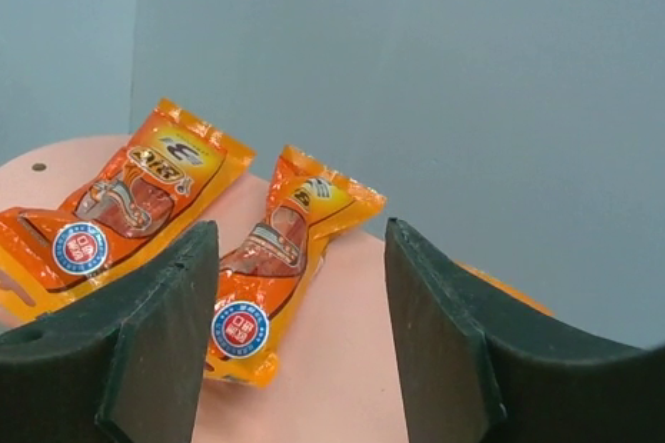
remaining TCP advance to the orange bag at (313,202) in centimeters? 10.6
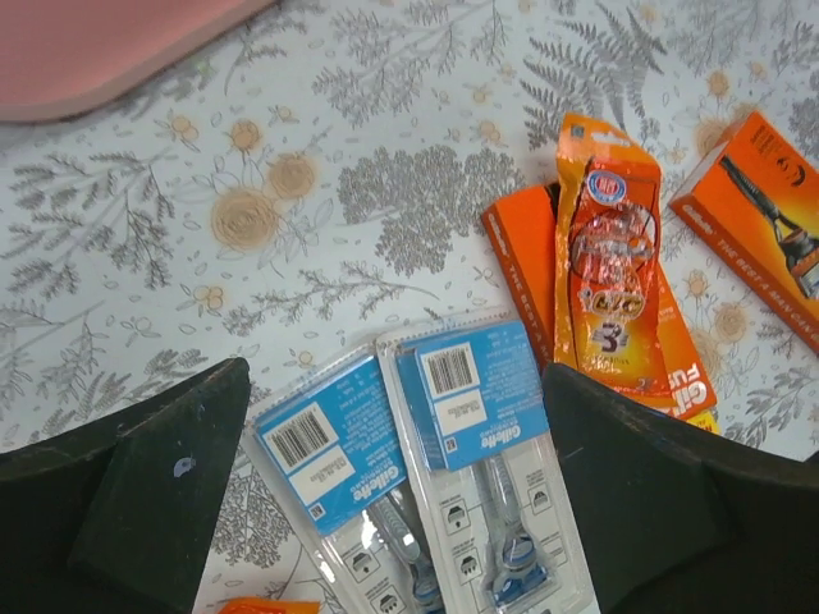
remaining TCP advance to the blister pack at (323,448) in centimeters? 3.6
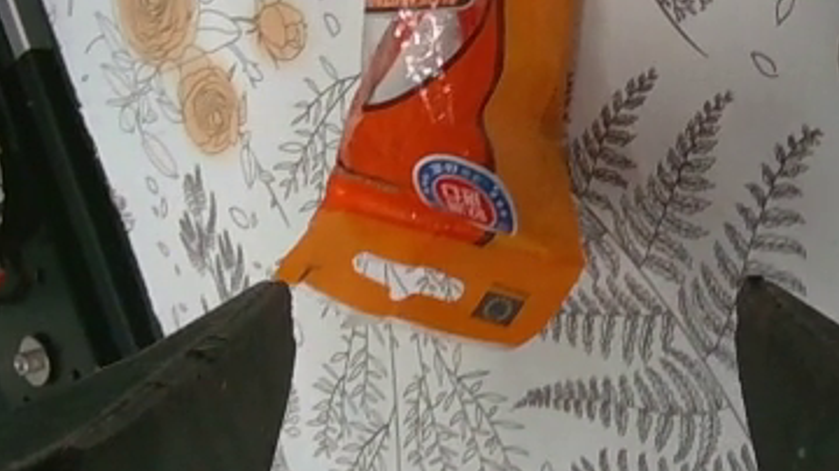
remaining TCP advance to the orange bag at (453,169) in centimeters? 4.0
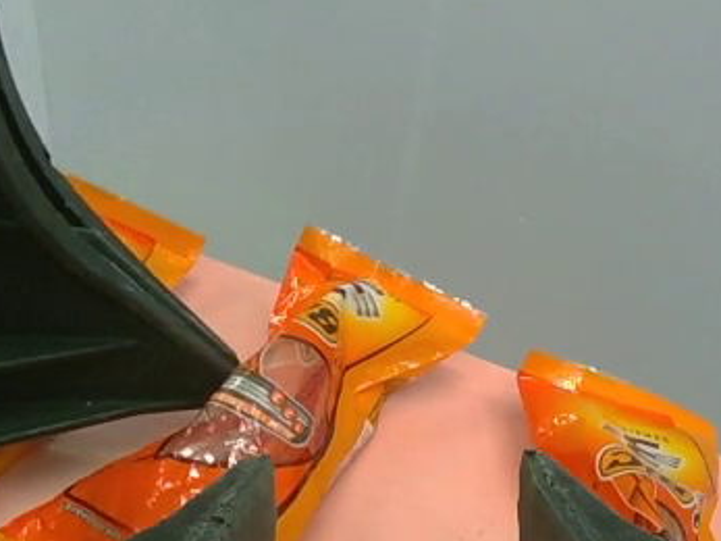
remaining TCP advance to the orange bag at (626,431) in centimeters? 7.0
